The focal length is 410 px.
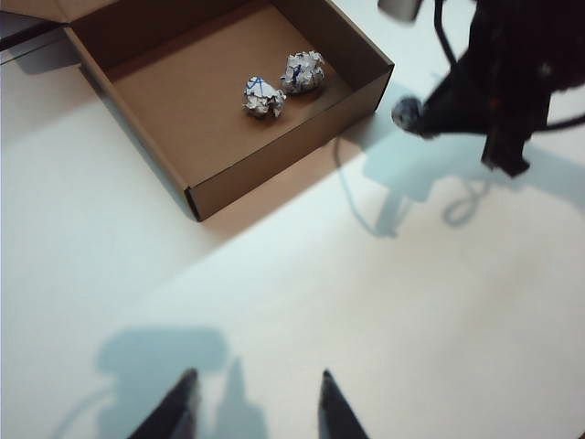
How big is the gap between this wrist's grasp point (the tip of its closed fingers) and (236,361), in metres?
0.23

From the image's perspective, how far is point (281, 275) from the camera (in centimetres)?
34.1

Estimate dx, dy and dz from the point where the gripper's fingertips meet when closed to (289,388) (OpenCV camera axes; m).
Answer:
(0.001, 0.087, 0.215)

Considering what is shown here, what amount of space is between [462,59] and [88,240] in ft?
0.99

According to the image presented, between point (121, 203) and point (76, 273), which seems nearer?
point (76, 273)

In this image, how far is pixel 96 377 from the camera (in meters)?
0.30

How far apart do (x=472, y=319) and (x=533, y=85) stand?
0.19 meters

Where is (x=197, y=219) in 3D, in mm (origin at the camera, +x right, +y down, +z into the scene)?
(-86, -1, 349)

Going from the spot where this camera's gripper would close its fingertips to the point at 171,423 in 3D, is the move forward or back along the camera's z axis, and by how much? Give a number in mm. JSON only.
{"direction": "back", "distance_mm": 17}

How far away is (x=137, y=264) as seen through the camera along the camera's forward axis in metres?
0.34

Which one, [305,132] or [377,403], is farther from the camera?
[305,132]

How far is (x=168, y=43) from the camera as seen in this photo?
41.6cm

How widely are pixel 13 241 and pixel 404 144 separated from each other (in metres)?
0.35

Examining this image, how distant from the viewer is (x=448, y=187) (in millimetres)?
382

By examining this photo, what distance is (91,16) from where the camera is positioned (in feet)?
1.15

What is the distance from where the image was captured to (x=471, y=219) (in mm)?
371

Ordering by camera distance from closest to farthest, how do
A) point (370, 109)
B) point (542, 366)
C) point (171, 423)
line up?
point (171, 423)
point (542, 366)
point (370, 109)

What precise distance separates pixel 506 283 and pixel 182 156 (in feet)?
0.99

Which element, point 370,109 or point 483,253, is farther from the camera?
point 370,109

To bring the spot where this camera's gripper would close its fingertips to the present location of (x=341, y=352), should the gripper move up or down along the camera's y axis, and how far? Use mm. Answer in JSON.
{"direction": "down", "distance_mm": 64}

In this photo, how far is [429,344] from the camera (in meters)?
0.33

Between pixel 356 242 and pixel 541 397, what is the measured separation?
7.24 inches

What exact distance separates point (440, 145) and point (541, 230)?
0.384ft

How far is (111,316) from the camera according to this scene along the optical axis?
1.050 ft

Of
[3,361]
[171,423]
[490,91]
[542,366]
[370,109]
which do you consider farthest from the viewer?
[370,109]

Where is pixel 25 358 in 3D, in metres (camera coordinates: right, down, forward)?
(-0.202, 0.102, 0.305)

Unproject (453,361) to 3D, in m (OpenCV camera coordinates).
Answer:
(0.120, 0.110, 0.325)
